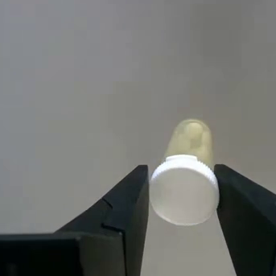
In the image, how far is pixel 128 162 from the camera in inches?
7.79

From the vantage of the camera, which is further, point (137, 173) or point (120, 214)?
point (137, 173)

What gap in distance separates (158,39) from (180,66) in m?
0.024

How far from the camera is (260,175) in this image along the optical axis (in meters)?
0.173

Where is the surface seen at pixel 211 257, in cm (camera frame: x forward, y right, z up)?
(18.8, 5.4, -8.8)

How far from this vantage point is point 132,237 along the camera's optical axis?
0.233 ft

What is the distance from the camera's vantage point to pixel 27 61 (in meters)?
0.212

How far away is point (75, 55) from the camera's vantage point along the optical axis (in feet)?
0.655

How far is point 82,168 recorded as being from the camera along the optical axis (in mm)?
209

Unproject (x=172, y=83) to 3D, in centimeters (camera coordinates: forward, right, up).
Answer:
(18.2, 2.4, 3.8)

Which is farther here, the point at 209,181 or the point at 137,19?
the point at 137,19

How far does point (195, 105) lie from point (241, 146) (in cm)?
4.2

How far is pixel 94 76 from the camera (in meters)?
0.197

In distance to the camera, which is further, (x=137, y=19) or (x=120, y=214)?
(x=137, y=19)

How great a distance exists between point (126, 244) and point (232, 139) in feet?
0.432

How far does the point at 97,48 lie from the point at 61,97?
0.047 meters

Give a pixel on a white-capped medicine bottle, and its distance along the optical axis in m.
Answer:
(185, 180), 0.092 m

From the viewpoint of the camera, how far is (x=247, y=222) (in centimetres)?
7.3
